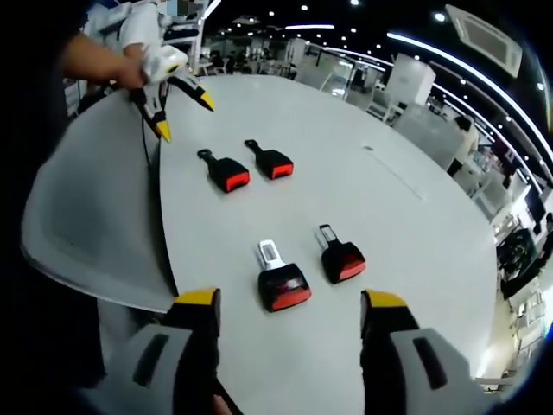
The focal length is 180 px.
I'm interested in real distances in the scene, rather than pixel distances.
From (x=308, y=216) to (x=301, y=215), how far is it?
0.013 m

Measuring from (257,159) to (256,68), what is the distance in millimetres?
5729

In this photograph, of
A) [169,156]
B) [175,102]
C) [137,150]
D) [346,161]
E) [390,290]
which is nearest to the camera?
[390,290]

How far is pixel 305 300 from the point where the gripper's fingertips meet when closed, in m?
0.083

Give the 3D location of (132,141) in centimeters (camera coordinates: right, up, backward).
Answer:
(-31.3, 14.7, -26.4)

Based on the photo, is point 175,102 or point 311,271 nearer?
point 311,271

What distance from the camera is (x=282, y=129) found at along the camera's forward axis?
0.503m

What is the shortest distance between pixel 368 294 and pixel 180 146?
1.471 ft

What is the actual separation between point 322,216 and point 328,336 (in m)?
0.184

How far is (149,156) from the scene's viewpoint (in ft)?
1.028

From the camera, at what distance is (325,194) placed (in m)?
0.333

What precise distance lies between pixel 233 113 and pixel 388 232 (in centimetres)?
57.3

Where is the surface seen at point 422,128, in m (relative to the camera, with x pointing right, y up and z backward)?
(0.884, 0.525, -0.805)

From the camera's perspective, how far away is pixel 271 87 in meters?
0.976

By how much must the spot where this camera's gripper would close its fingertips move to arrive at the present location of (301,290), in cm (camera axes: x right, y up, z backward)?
(1.6, -2.4, -5.9)

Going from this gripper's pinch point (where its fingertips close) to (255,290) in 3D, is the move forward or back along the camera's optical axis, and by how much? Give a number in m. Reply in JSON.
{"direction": "forward", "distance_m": 0.070}

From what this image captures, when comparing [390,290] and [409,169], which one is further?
[409,169]

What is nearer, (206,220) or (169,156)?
(206,220)

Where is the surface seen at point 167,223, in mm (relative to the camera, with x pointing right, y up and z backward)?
(-168, -17, -228)

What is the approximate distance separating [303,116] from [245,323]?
2.236 ft

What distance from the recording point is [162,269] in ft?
0.629

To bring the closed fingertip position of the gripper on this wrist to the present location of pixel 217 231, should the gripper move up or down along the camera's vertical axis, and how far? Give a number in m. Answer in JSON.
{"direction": "up", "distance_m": 0.035}

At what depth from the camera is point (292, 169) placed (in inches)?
13.31

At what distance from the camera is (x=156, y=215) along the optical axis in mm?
247

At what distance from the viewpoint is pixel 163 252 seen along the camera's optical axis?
0.691 ft

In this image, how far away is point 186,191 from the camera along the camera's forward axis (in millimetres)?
276

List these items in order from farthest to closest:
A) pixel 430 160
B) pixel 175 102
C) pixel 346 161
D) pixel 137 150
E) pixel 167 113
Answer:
pixel 430 160 > pixel 175 102 > pixel 167 113 > pixel 346 161 > pixel 137 150
